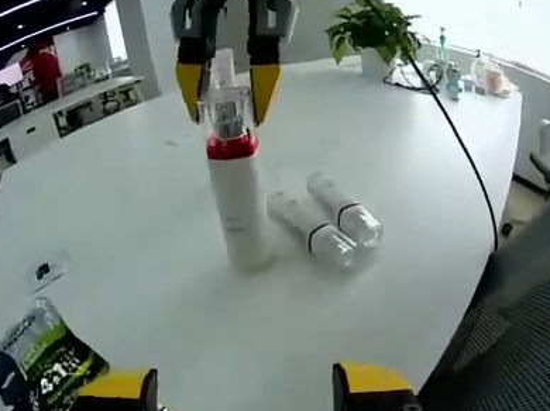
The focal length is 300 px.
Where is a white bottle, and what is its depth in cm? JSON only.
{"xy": [231, 145], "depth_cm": 21.6}
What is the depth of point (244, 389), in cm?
19.5
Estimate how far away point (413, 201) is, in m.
0.334
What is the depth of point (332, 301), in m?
0.244
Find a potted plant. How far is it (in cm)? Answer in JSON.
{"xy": [378, 35], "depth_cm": 82.0}
